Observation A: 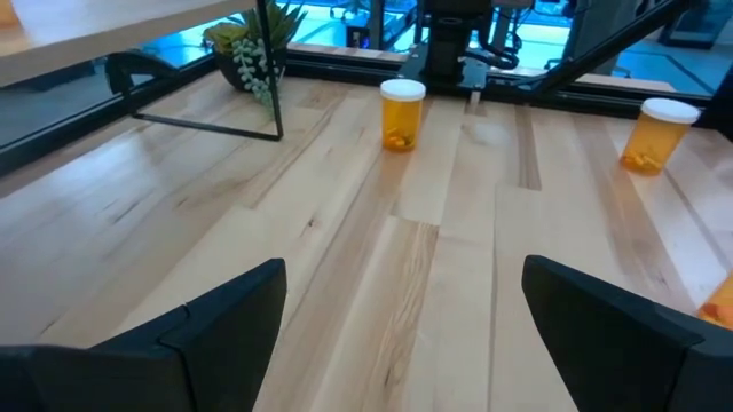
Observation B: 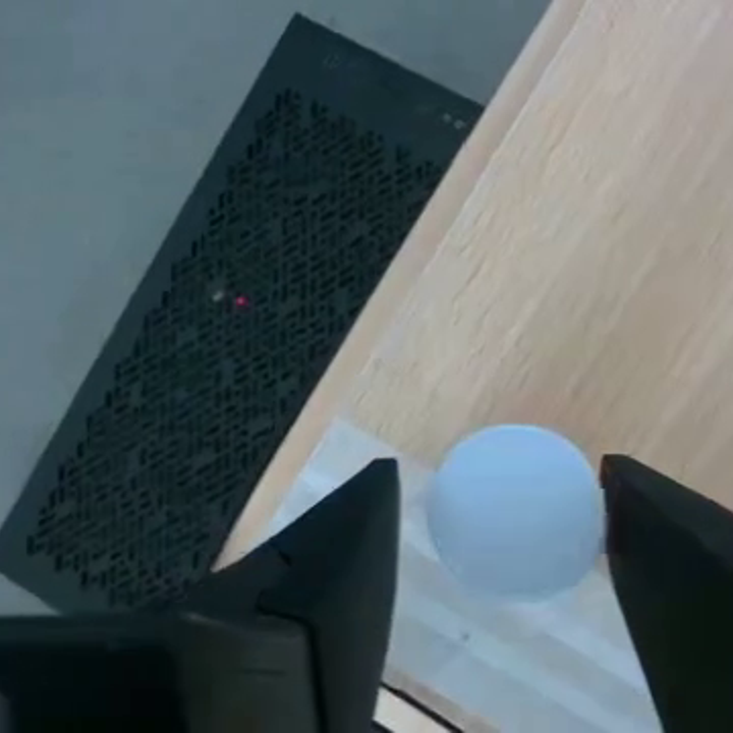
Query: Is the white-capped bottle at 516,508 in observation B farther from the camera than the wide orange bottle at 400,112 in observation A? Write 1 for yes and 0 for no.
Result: 0
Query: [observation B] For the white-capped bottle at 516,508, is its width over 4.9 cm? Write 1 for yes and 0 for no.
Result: 0
